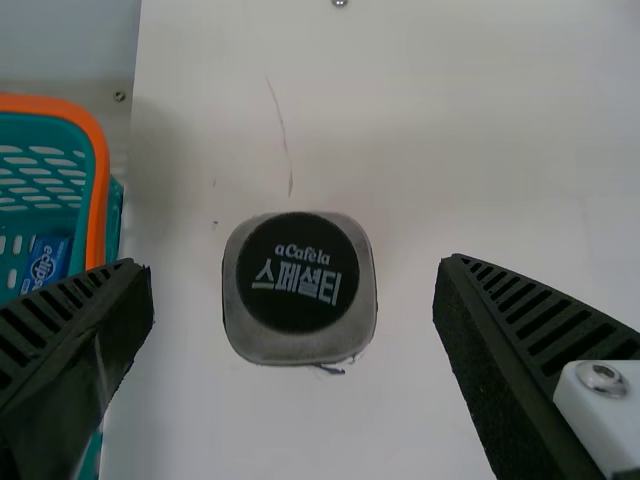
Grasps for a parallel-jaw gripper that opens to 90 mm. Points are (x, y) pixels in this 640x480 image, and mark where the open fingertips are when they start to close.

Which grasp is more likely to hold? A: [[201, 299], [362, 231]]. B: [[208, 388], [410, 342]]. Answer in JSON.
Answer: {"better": "A", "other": "slips"}

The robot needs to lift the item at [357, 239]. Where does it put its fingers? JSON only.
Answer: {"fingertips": [[197, 318], [393, 276]]}

